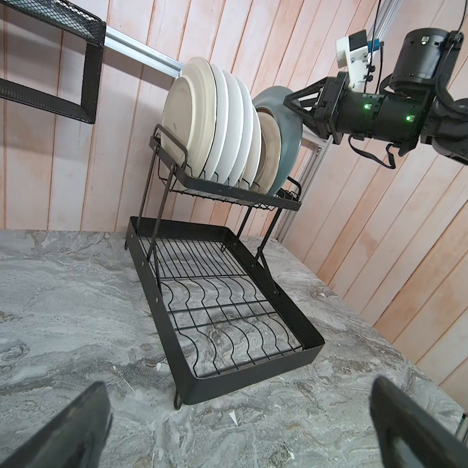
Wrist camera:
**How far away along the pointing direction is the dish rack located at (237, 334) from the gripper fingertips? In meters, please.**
That'd be 0.332m.

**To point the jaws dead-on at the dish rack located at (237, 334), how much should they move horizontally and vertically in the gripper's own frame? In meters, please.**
The gripper should go 0.002m right and 0.300m down.

